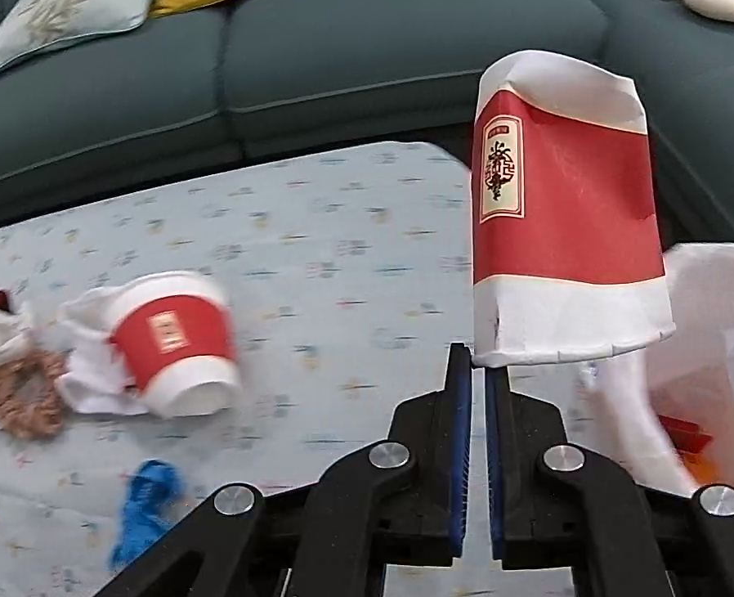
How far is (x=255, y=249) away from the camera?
384 mm

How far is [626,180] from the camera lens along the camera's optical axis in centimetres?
12.2

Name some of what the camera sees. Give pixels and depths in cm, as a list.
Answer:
- flattened red-and-white paper cup (562,227): 11.4 cm

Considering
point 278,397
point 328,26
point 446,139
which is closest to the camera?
point 278,397

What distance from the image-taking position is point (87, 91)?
2.344ft

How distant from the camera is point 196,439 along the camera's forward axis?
294 millimetres

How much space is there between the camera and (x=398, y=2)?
75.0 centimetres

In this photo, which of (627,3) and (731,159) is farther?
(627,3)

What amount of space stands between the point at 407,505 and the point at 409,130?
0.88 meters

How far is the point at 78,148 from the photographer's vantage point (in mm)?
738

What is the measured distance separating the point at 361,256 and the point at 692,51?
26.86 inches

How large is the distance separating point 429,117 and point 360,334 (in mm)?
637

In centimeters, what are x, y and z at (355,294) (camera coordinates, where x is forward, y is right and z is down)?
(35.0, -0.8, -0.2)

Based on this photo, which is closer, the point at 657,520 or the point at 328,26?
the point at 657,520

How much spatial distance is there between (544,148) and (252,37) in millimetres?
780

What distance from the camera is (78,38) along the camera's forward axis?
755 millimetres

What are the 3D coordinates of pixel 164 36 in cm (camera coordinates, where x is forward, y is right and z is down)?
(76.4, -38.7, -44.0)

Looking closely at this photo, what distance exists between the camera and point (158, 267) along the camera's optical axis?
382mm
